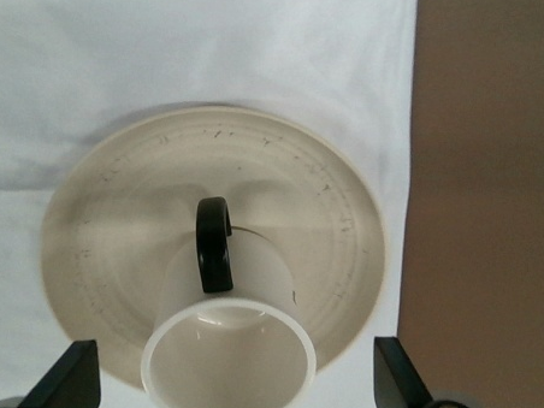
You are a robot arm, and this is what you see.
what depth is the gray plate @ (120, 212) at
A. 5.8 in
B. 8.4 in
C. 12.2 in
C.
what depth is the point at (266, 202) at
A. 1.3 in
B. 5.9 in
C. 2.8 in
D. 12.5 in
D.
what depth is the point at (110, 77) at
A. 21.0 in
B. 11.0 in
B.
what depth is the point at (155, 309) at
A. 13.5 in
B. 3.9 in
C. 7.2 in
A.
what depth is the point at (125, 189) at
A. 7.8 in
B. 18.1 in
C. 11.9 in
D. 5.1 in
C.
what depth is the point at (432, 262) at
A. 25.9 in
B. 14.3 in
B.
